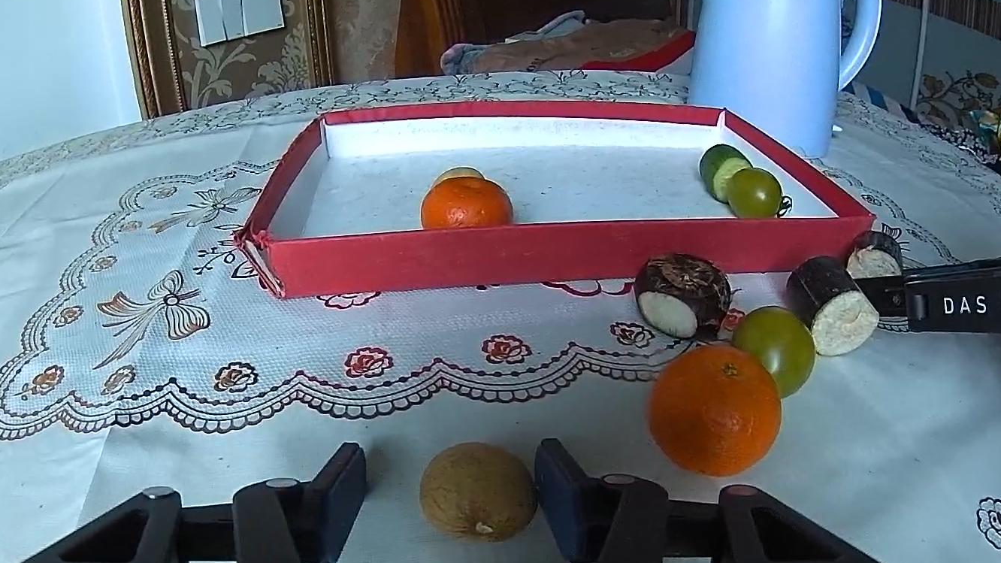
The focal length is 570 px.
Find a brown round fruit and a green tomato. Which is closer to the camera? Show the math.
Brown round fruit: pixel (478, 491), depth ≈ 14.4 cm
Green tomato: pixel (770, 334), depth ≈ 17.7 cm
Comparison: 14.4 < 17.7
Closer to the camera: brown round fruit
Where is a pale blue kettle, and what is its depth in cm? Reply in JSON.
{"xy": [770, 63], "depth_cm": 38.8}
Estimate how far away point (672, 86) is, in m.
0.602
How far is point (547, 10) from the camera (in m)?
1.462
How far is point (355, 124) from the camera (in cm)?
37.8
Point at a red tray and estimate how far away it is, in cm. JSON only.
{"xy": [603, 186], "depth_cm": 33.7}
